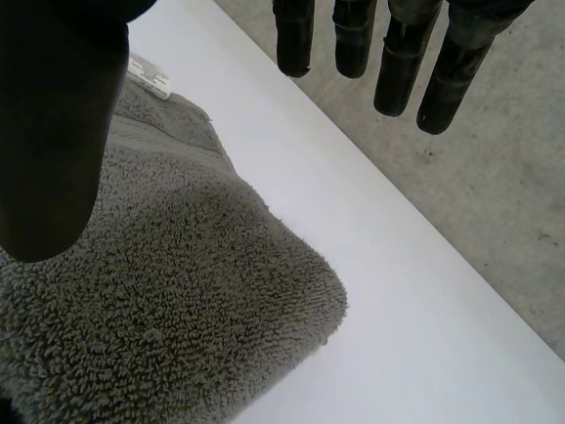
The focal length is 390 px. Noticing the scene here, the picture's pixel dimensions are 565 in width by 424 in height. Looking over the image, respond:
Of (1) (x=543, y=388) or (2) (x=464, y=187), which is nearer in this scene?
(1) (x=543, y=388)

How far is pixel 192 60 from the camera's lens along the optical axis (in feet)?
1.52

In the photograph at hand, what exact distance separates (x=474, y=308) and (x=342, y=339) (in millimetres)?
307

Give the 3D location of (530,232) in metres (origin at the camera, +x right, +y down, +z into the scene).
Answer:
(0.371, 0.030, 0.576)

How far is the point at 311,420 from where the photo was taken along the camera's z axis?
0.694 ft

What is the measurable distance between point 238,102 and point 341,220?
190 mm

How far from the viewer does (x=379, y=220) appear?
502mm

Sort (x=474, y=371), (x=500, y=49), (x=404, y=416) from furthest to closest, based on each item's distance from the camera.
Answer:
(x=500, y=49) → (x=474, y=371) → (x=404, y=416)

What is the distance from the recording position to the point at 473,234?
0.62 metres

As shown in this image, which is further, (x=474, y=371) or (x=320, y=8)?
(x=320, y=8)

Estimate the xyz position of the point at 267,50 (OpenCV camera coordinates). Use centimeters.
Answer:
(-2.9, -30.8, 73.0)

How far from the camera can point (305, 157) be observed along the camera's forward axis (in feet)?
1.59

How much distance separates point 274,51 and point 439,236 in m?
0.45

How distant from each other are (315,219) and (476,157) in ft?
1.14

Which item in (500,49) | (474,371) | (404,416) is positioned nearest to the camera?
(404,416)

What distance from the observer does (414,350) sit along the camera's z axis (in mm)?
332

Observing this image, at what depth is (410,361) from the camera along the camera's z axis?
1.033 ft

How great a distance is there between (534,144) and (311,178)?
0.35m

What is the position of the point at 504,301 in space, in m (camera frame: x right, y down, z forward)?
(0.349, 0.140, 0.604)

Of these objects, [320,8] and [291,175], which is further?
[320,8]

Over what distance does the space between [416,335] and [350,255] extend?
0.310 feet

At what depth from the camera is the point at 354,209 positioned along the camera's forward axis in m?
0.47

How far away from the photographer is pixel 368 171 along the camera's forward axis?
2.011 feet
